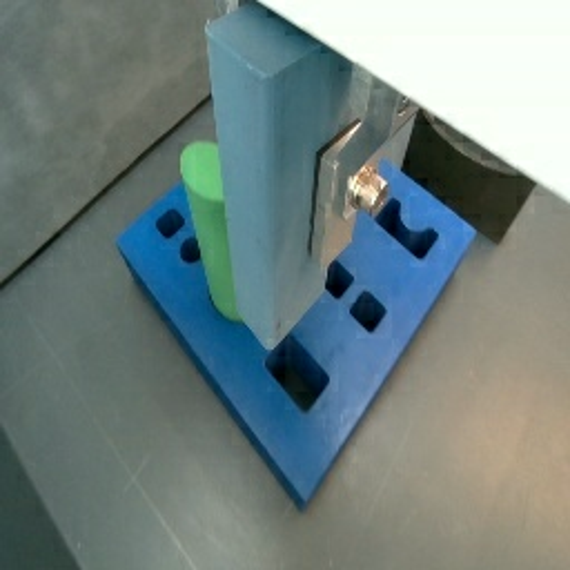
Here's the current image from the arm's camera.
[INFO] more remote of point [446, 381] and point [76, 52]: point [76, 52]
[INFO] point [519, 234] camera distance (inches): 14.5
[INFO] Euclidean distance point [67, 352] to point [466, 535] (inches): 13.8
